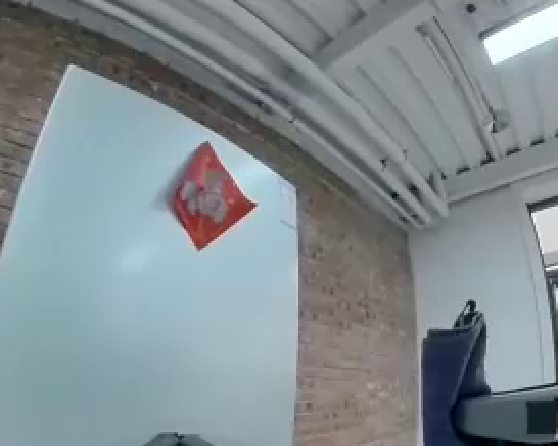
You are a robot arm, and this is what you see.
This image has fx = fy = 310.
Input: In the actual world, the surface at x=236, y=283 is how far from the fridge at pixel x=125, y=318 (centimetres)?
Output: About 20.0 centimetres, straight-line.
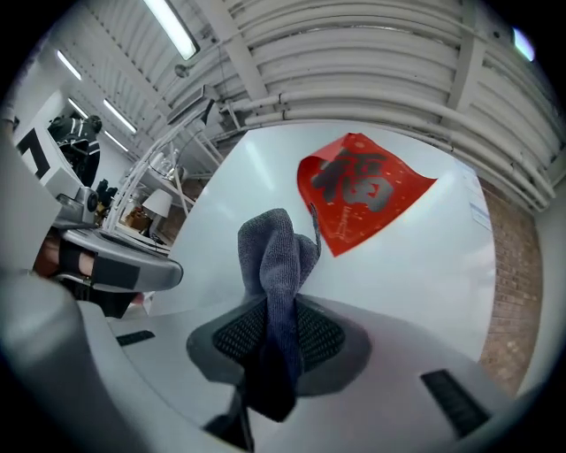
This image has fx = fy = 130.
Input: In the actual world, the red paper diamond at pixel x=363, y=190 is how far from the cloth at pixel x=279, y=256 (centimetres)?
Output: About 11.7 centimetres, straight-line.
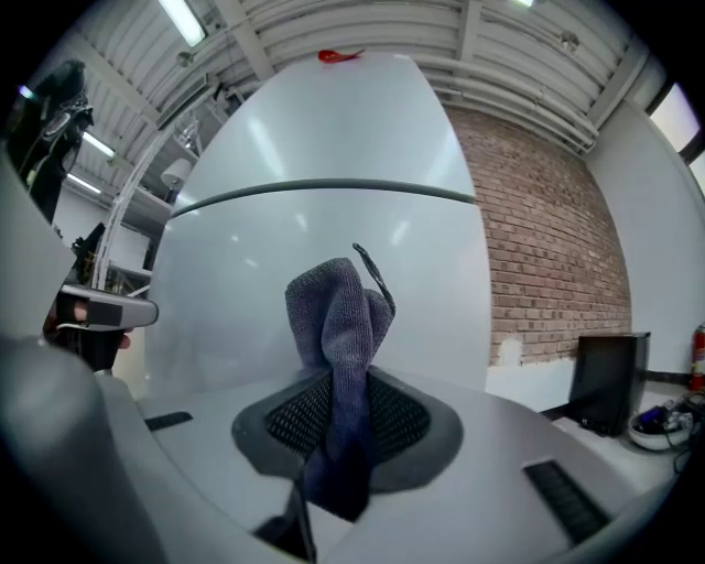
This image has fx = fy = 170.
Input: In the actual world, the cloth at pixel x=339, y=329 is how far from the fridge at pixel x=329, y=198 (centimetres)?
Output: About 13.2 centimetres, straight-line.
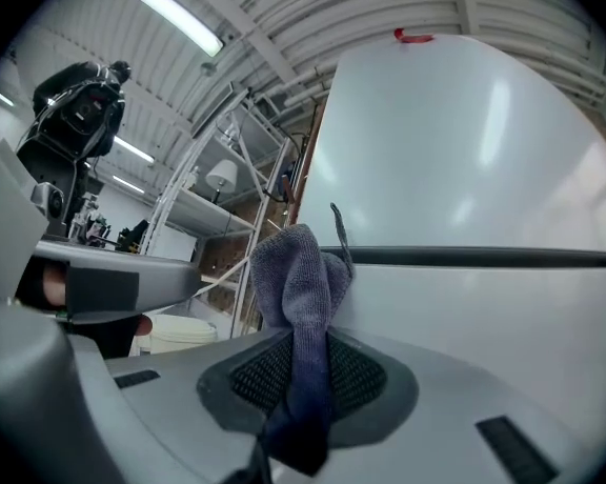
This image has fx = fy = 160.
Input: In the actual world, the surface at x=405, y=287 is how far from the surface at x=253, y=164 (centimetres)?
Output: About 188.6 centimetres, straight-line.
